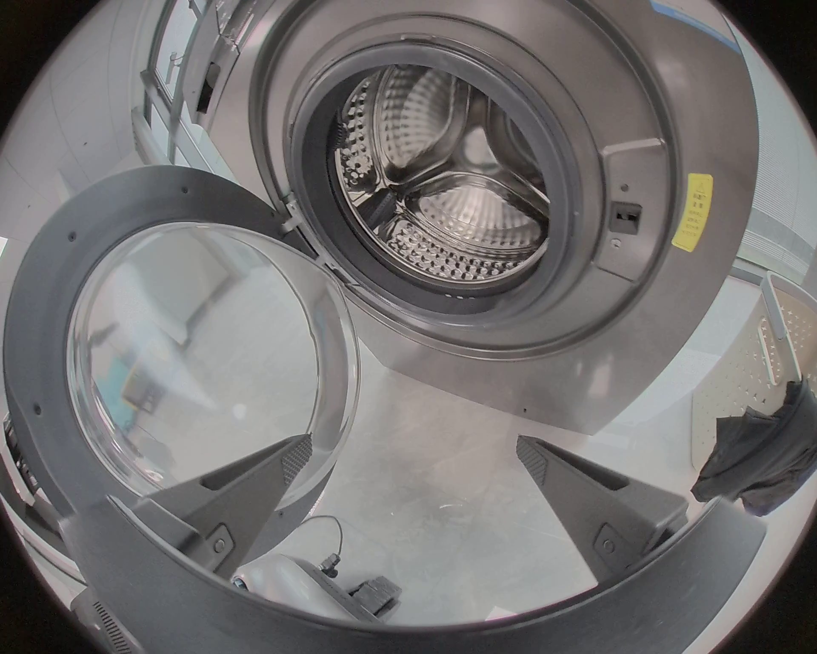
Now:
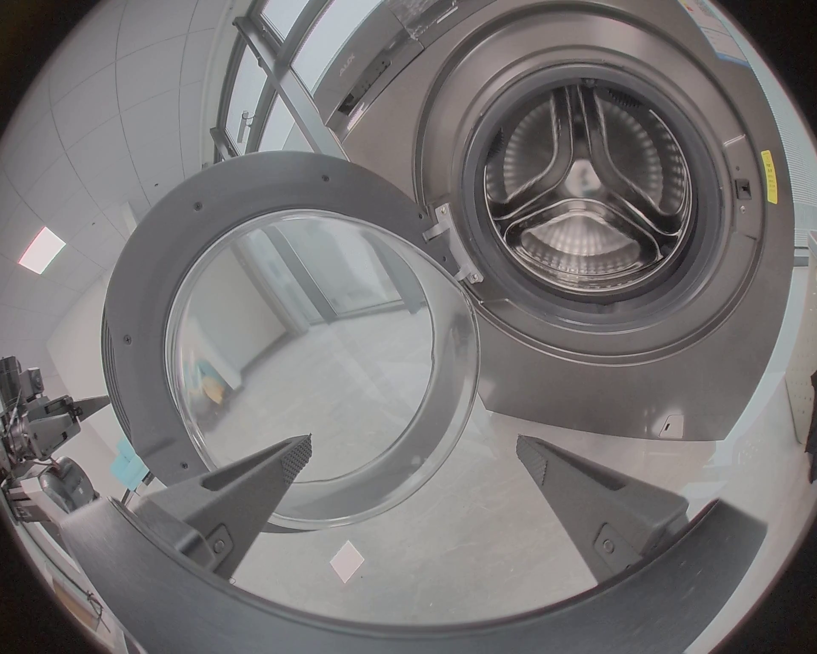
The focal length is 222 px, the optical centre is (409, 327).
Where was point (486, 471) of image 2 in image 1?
[375, 418]
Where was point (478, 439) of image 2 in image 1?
[374, 390]
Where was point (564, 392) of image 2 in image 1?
[426, 364]
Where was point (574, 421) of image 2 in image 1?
[443, 386]
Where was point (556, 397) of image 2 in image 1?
[422, 366]
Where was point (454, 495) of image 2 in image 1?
[349, 437]
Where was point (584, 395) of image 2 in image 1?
[441, 370]
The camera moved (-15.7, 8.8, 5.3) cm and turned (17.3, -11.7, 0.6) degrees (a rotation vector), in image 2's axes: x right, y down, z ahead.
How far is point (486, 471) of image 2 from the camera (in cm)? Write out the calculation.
Match in image 1: (375, 418)
Lens distortion: too large to triangulate
Depth ≈ 44.1 cm
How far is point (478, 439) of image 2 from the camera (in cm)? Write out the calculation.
Match in image 1: (374, 390)
Lens distortion: too large to triangulate
Depth ≈ 52.3 cm
